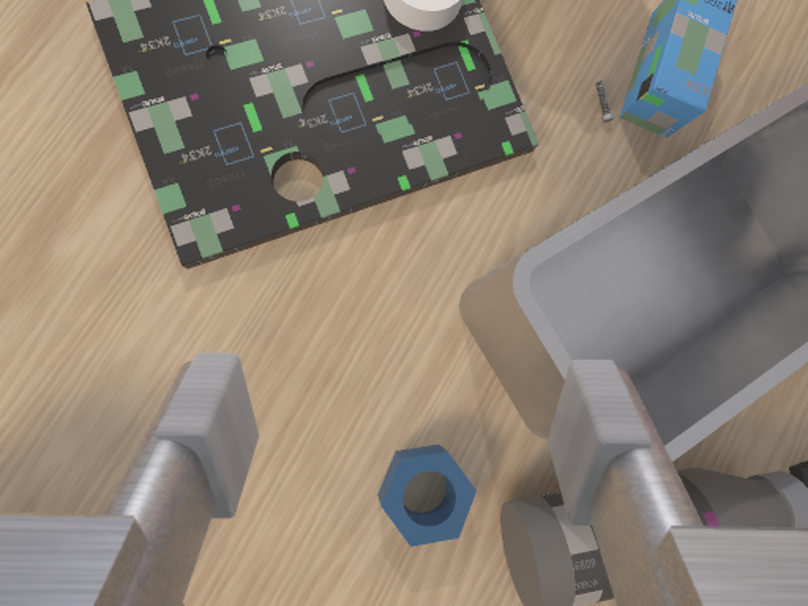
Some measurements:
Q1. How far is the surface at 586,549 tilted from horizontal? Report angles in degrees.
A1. 17

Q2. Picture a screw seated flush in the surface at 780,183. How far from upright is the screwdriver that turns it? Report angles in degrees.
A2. 90

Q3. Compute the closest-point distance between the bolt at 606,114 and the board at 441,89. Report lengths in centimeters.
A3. 4.5

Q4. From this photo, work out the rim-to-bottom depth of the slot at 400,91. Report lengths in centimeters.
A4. 0.4

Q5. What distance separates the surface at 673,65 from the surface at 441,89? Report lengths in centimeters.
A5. 11.9

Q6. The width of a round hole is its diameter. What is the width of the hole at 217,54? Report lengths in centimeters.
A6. 1.0

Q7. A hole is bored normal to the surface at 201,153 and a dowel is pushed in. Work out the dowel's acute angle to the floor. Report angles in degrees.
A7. 90

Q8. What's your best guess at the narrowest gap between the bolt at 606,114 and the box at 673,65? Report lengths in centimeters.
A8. 0.6

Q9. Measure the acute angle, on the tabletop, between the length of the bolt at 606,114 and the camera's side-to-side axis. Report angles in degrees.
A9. 79

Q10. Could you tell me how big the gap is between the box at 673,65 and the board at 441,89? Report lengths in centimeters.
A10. 5.7

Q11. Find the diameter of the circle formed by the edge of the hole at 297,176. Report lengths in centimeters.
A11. 2.5

